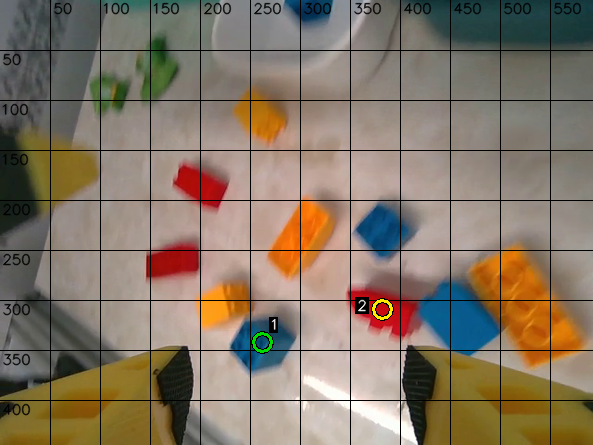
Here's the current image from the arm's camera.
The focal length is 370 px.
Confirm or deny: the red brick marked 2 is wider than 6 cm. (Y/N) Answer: N
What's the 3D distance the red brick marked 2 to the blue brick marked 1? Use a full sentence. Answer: The direct distance between the red brick marked 2 and the blue brick marked 1 works out to 10.0 cm.
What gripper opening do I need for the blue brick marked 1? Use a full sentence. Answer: The true width of the blue brick marked 1 is 4.7 cm.
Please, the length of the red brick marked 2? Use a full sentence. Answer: At full length, the red brick marked 2 measures close to 4.4 cm.
